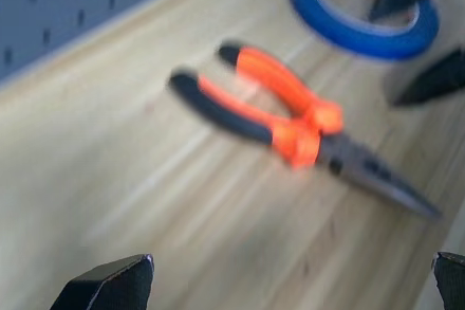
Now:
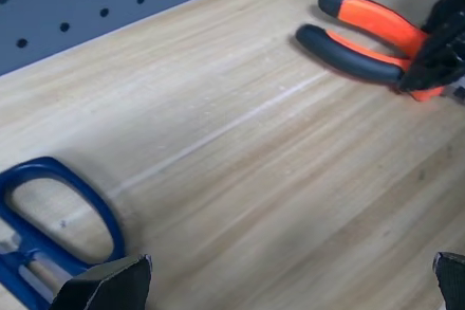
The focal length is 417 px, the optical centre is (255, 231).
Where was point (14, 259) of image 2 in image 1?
out of view
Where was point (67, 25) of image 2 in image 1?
out of view
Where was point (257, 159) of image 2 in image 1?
hidden
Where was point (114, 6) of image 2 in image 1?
out of view
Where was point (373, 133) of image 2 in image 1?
[244, 227]
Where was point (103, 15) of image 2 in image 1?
out of view
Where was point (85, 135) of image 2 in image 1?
out of view
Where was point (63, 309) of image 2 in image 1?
on the gripper
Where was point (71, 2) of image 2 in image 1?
out of view
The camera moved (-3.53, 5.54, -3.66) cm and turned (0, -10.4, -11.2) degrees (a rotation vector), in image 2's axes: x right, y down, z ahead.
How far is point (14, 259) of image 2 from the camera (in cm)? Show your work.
Same point in image 1: out of view, so can't triangulate
Depth by eye: about 16.5 cm
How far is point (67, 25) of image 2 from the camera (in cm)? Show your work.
Same point in image 1: out of view, so can't triangulate
Depth by eye: about 22.4 cm
